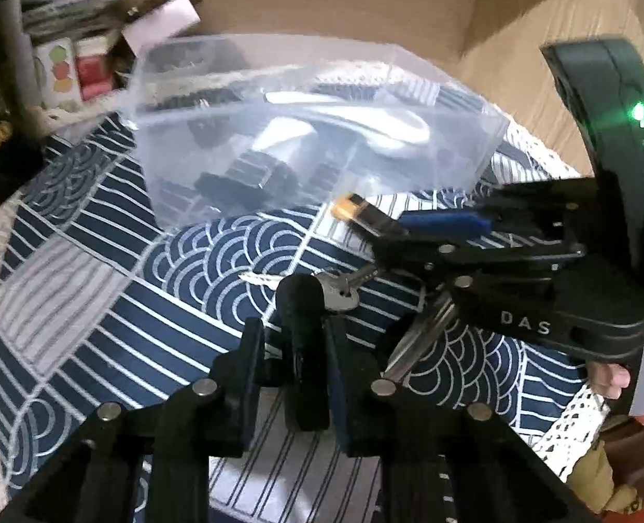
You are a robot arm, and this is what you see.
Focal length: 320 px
Depth reading at point (111, 462)?
Roughly 4.6 cm from the viewpoint.
Point (455, 98) closer than point (292, 446)?
No
How far off is point (349, 516) from whoever took this picture?
9.7 cm, roughly.
